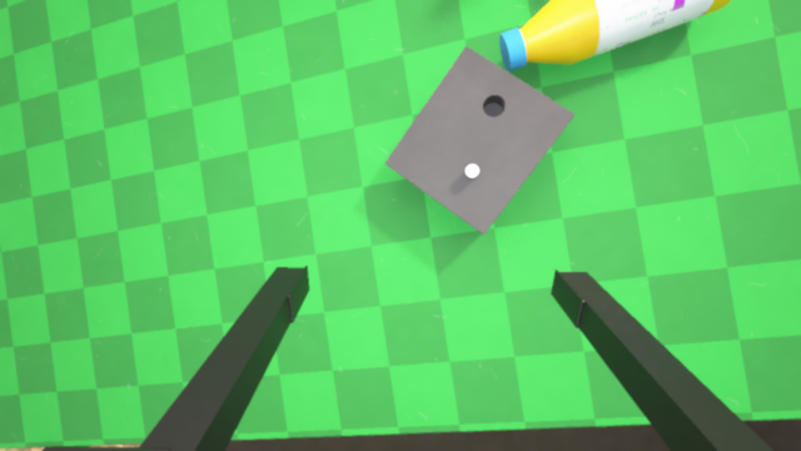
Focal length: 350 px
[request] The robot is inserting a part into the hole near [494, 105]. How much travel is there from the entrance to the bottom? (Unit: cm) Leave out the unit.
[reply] 1.9
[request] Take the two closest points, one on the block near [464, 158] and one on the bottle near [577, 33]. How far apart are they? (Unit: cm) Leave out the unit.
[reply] 0.7
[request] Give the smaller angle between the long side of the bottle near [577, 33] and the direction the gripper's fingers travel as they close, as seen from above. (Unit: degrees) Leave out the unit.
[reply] 18
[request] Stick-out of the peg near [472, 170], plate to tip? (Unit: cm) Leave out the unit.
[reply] 1.3
